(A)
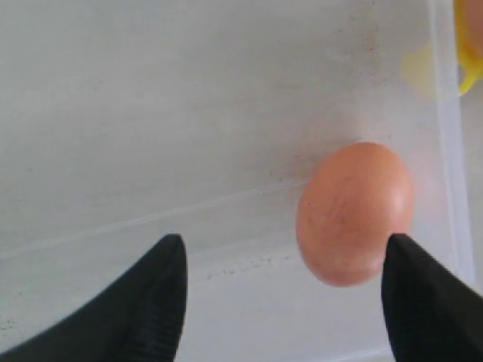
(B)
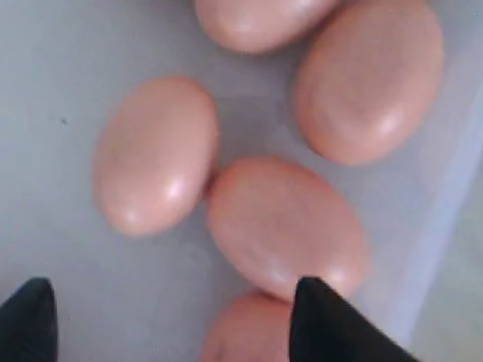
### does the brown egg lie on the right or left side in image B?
Right

